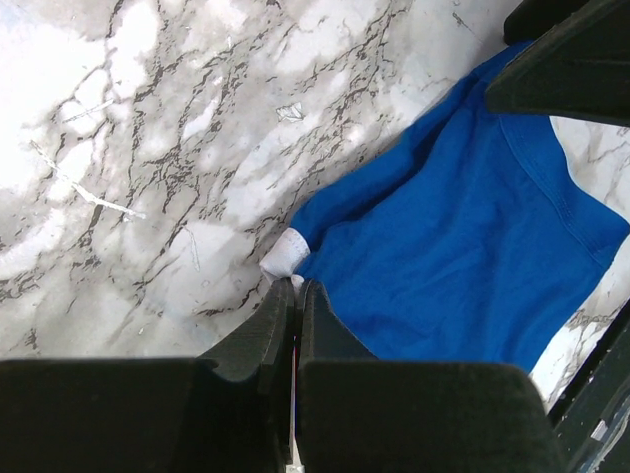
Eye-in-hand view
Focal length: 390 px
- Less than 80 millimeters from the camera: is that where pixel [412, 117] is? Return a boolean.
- false
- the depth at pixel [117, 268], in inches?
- 5.9 inches
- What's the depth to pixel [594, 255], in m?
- 0.237 meters
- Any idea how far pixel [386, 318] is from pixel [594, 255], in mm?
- 148 millimeters
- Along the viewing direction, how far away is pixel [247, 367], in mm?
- 69 millimeters
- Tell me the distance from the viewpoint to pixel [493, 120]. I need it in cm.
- 19.9 centimeters
